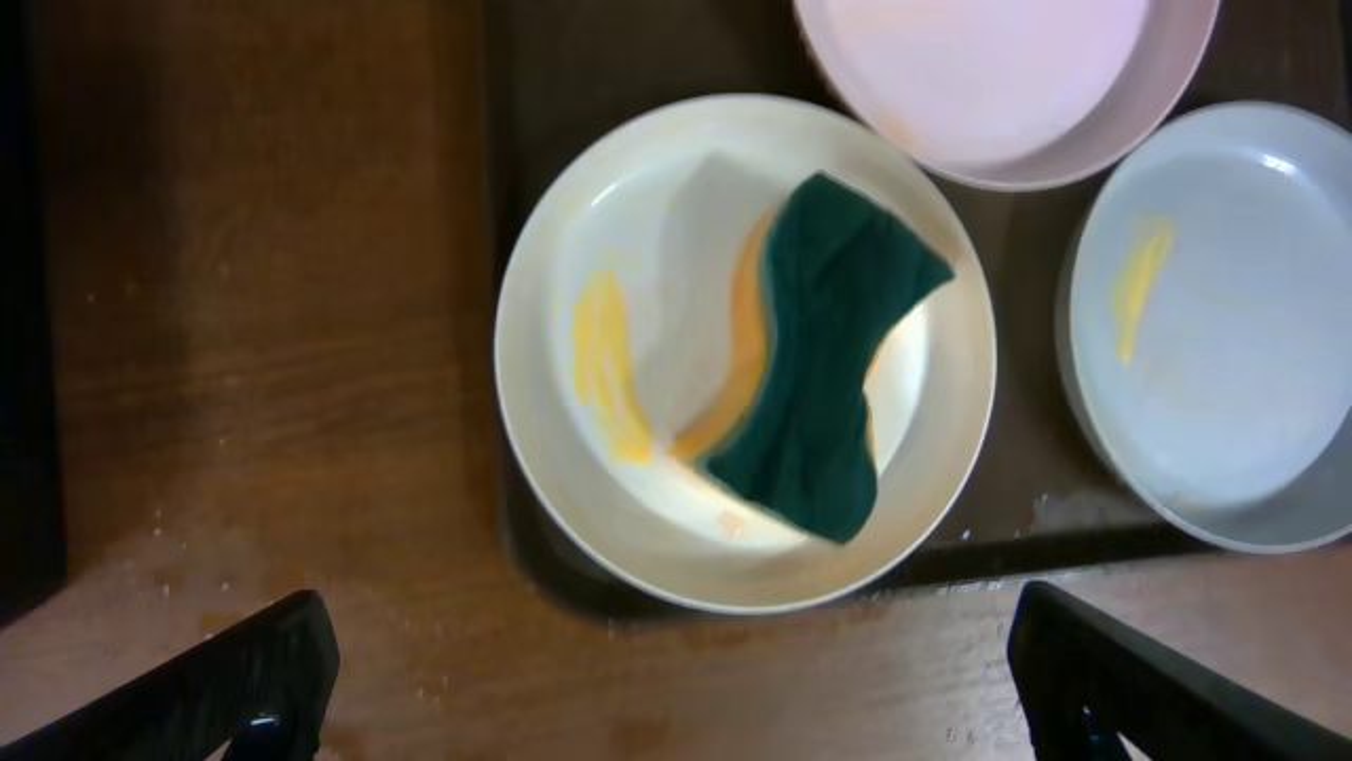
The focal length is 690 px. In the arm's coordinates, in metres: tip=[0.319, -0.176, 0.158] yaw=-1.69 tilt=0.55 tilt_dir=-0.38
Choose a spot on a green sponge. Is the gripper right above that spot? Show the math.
Green sponge: at (852, 271)
Spot straight below the gripper: (603, 507)
Gap right in the picture ≈ 0.083 m
Gap up in the picture ≈ 0.083 m
Picture right, in the arm's axes = (cos(yaw), sin(yaw)) = (cos(-1.69), sin(-1.69)) = (-0.119, -0.993)
Picture up, in the arm's axes = (-sin(yaw), cos(yaw)) = (0.993, -0.119)
Move = gap right · picture right + gap up · picture up = 0.083 · (-0.119, -0.993) + 0.083 · (0.993, -0.119) = (0.073, -0.092) m
Target = tip + move = (0.319, -0.176) + (0.073, -0.092) = (0.392, -0.268) m
Distance to move = √(0.073² + (-0.092)²) = 0.117 m
Lined up (within 0.02 m)? 0.117 ≥ 0.02, so no
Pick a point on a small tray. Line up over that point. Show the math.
Small tray: at (598, 60)
Spot straight below the gripper: (603, 507)
Gap right in the picture ≈ -0.005 m
Gap up in the picture ≈ 0.172 m
Picture right, in the arm's axes = (cos(yaw), sin(yaw)) = (cos(-1.69), sin(-1.69)) = (-0.119, -0.993)
Picture up, in the arm's axes = (-sin(yaw), cos(yaw)) = (0.993, -0.119)
Move = gap right · picture right + gap up · picture up = -0.005 · (-0.119, -0.993) + 0.172 · (0.993, -0.119) = (0.171, -0.016) m
Target = tip + move = (0.319, -0.176) + (0.171, -0.016) = (0.490, -0.192) m
Distance to move = √(0.171² + (-0.016)²) = 0.172 m
Lined up before the move (within 0.02 m)? 0.172 ≥ 0.02, so no
